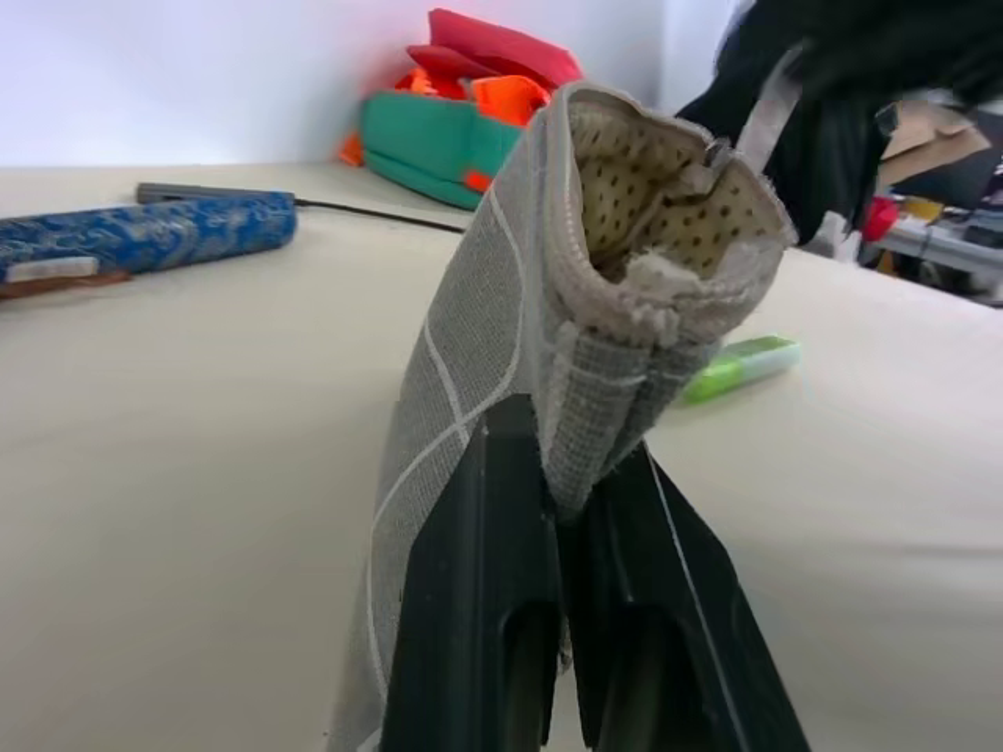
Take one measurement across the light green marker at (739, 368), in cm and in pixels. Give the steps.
Real size: about 2.3 cm
Edges: (731, 345), (746, 385)
Size in the image = sqrt((746 - 731)^2 + (385 - 345)^2) = 43 px
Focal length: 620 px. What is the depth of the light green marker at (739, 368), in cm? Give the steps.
Distance from the camera = focal length * real size / size in the image = 620 * 2.3 / 43 = 33.2 cm
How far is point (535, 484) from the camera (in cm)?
6.5
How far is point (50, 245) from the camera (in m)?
0.29
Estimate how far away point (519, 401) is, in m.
0.08
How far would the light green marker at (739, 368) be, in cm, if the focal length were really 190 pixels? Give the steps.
Distance from the camera = focal length * real size / size in the image = 190 * 2.3 / 43 = 10.2 cm
